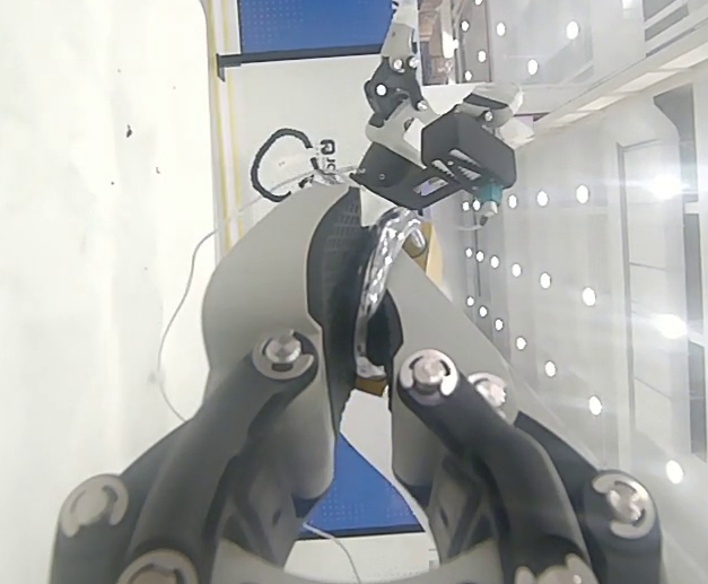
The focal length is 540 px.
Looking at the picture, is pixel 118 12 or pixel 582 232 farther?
pixel 582 232

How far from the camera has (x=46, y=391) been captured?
35.3cm

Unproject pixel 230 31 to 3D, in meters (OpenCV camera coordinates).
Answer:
(-0.747, -1.571, 3.130)

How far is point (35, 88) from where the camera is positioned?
33.6cm

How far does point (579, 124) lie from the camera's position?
210.38 inches

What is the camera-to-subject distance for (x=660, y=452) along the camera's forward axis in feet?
15.512

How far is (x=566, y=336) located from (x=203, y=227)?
6.013m

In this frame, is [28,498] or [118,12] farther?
[118,12]

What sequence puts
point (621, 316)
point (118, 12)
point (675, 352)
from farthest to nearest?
point (621, 316)
point (675, 352)
point (118, 12)

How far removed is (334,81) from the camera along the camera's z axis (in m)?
3.144

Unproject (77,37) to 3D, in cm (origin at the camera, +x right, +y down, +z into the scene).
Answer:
(-20.6, -18.8, 38.5)

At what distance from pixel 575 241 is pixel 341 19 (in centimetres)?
374.2

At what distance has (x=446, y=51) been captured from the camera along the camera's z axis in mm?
6660

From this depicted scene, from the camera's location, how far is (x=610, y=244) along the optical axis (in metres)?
5.090

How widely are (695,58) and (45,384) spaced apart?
457.8 cm

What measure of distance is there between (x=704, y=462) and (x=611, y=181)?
8.296ft

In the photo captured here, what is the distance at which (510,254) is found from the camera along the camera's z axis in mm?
7115

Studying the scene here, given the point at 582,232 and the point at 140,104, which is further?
the point at 582,232

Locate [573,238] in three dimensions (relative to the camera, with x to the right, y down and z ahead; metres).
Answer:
(2.372, -0.570, 5.728)

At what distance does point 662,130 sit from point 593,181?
1.059m

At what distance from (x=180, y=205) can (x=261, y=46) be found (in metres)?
2.905

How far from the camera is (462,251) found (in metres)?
7.252

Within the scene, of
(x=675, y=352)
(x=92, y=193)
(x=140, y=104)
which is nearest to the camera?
(x=92, y=193)
